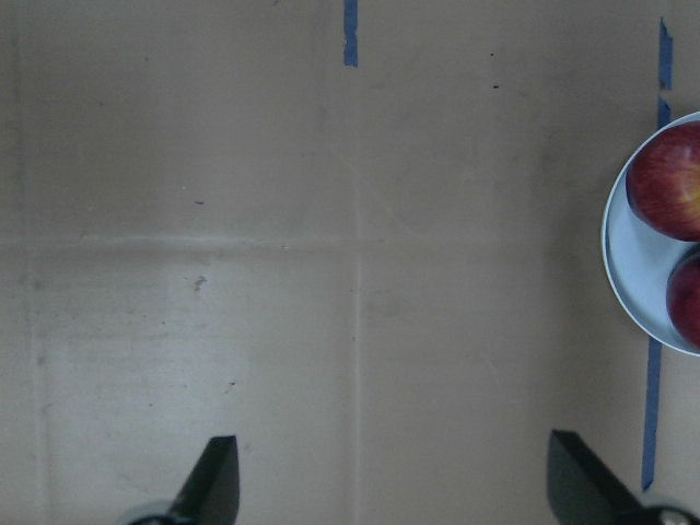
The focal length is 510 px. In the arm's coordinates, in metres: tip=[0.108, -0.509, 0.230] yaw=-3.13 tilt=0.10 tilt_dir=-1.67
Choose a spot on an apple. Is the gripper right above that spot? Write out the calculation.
Apple: at (664, 170)
Going straight down, the gripper lands at: (367, 337)
Gap right in the picture ≈ 0.186 m
Gap up in the picture ≈ 0.112 m
Picture right, in the arm's axes = (cos(yaw), sin(yaw)) = (cos(-3.13), sin(-3.13)) = (-1.000, -0.012)
Picture up, in the arm's axes = (-sin(yaw), cos(yaw)) = (0.012, -1.000)
Move = gap right × picture right + gap up × picture up = 0.186 × (-1.000, -0.012) + 0.112 × (0.012, -1.000) = (-0.185, -0.114) m
New position = tip + move = (0.108, -0.509) + (-0.185, -0.114) = (-0.077, -0.623) m
Distance to move = √((-0.185)² + (-0.114)²) = 0.217 m
Lined up (within 0.02 m)? 0.217 ≥ 0.02, so no
